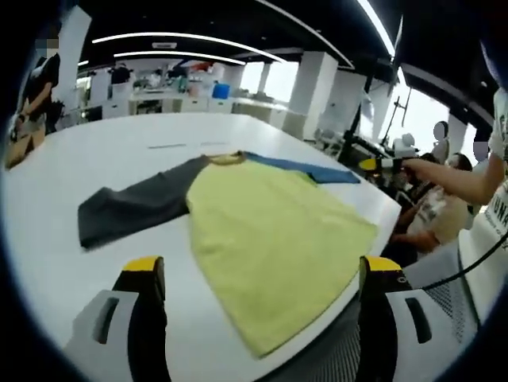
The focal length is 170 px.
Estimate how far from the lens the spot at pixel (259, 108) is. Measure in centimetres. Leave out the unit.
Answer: 305.3
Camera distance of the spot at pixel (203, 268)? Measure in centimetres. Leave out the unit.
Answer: 18.4
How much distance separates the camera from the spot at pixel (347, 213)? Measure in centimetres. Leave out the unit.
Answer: 36.6
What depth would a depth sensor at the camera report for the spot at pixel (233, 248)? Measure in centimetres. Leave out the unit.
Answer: 22.2
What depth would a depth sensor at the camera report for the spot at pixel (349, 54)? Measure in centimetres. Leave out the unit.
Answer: 297.8
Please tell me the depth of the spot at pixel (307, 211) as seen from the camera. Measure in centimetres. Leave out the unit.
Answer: 34.0
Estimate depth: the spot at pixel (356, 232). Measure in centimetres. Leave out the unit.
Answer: 31.1
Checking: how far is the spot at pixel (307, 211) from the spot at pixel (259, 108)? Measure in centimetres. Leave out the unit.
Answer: 315.4
